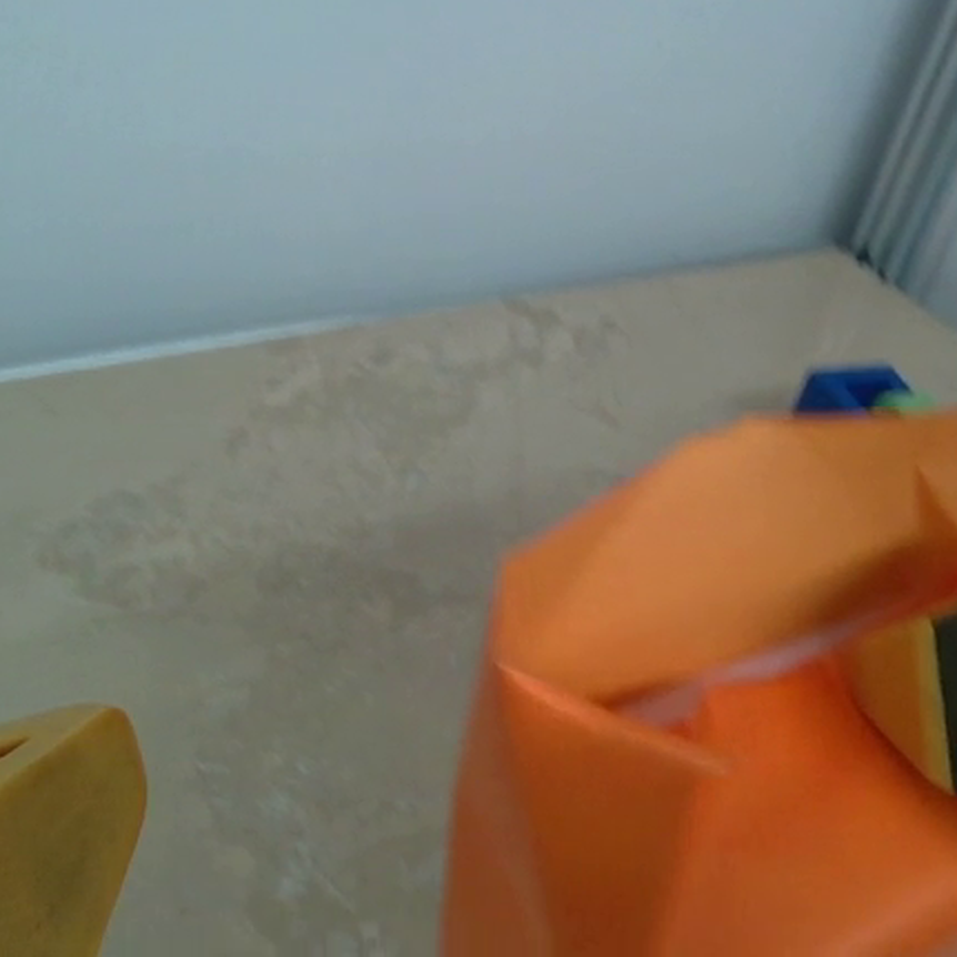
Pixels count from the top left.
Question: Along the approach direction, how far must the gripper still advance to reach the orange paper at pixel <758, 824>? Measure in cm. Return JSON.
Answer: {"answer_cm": 5.4}

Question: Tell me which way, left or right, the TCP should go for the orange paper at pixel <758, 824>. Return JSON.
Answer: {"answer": "right"}

